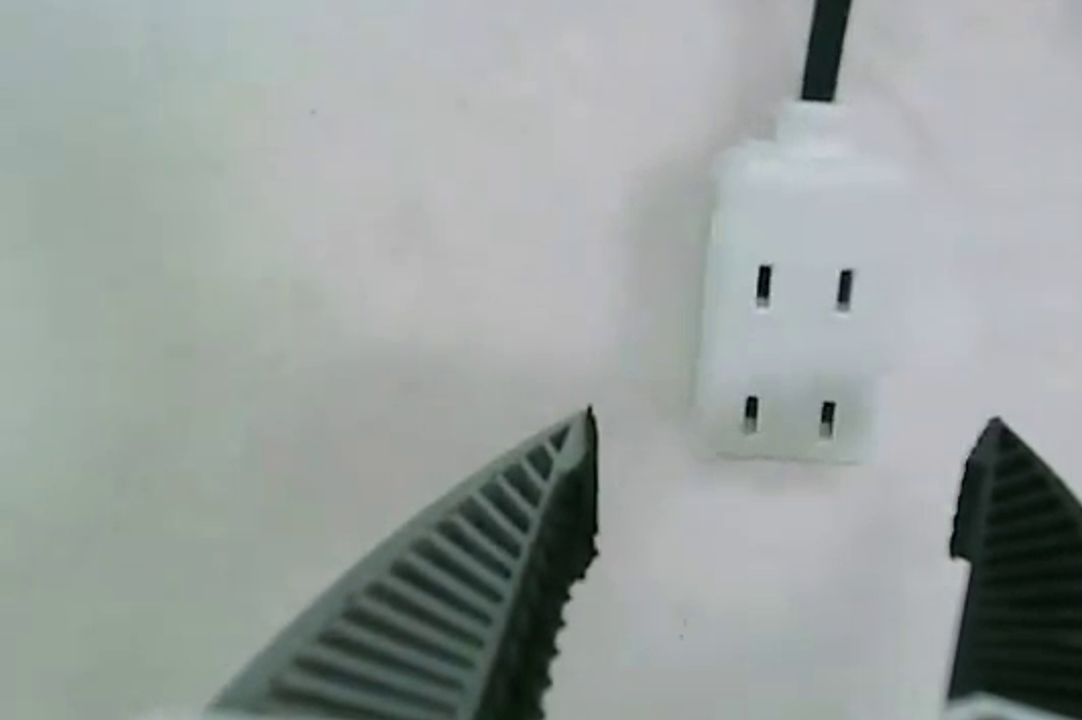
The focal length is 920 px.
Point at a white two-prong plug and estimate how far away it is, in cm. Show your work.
Pixel: (802, 261)
Edges: (785, 457), (816, 103)
Apparent size = √((816 - 785)² + (457 - 103)²) = 355 px
True size ≈ 6.0 cm
Distance = focal length × true size / apparent size = 920 × 6.0 / 355 = 15.5 cm
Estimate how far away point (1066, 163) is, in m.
0.150
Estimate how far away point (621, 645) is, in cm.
18.7
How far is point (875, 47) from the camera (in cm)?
14.8
